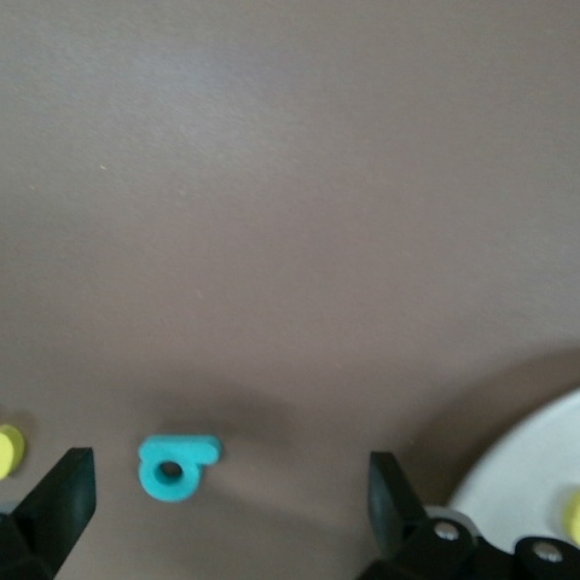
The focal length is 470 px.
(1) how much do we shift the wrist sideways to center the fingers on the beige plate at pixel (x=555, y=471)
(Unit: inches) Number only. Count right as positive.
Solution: 4.9
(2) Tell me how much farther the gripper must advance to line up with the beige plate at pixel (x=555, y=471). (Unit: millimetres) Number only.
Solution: 16
